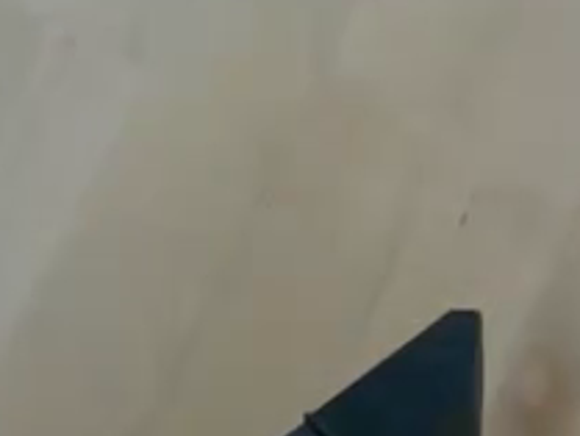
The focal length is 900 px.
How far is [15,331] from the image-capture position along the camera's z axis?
0.294 metres

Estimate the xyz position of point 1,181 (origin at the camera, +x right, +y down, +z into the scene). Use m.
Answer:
(-0.082, -0.011, 0.298)

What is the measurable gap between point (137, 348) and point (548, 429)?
130 mm

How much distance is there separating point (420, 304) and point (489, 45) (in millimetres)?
88

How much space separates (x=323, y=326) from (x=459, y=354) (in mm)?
197

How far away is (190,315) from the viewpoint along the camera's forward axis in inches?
11.47

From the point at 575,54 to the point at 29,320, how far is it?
0.622ft

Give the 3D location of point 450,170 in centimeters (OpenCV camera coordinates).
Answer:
(5.2, -1.5, 29.0)

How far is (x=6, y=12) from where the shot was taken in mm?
302

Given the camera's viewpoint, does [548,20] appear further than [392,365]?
Yes

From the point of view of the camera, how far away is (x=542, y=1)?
29.2 centimetres

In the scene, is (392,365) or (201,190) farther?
(201,190)

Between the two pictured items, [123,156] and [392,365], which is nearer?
[392,365]

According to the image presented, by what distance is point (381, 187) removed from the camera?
0.291 metres

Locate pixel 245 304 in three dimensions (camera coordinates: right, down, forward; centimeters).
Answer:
(-1.2, 2.7, 29.0)

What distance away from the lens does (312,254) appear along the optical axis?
0.291m

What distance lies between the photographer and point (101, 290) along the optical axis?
293 millimetres

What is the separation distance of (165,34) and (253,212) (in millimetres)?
62

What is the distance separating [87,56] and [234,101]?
4.6cm

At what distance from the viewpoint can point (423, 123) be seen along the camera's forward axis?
0.957 ft

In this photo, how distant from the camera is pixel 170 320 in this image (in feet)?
0.957
